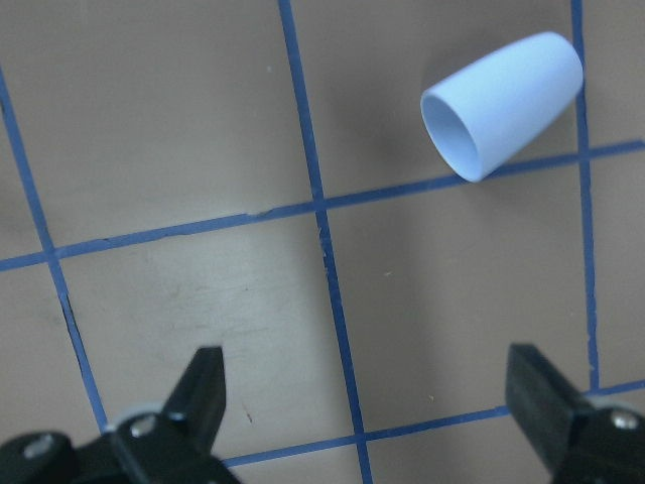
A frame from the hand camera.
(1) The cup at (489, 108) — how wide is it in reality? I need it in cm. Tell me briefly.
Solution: To grasp the cup at (489, 108), the gripper must open about 7.2 centimeters.
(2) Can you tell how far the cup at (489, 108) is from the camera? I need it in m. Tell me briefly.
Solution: The z-distance from the camera to the cup at (489, 108) is 0.331 meters.
